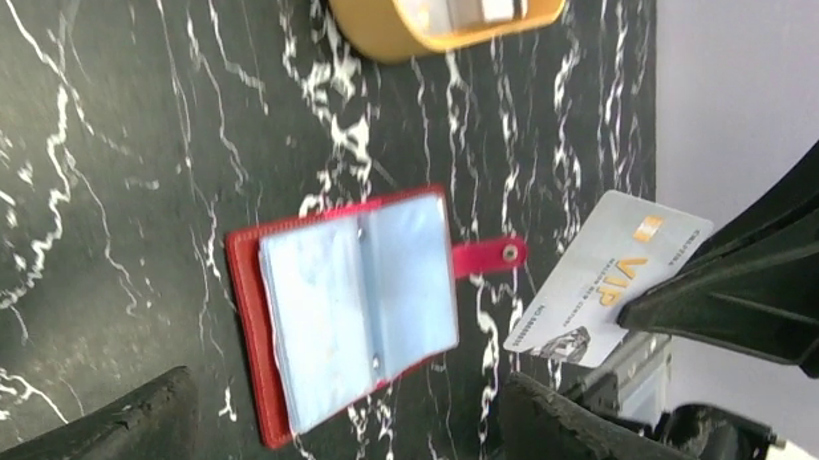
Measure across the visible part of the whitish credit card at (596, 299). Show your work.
True size ≈ 8.2 cm
Edges: (554, 358), (662, 207)
Apparent size = √((662 − 554)² + (358 − 207)²) = 186 px
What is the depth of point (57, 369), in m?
0.203
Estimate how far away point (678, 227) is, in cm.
22.8
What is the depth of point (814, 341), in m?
0.240
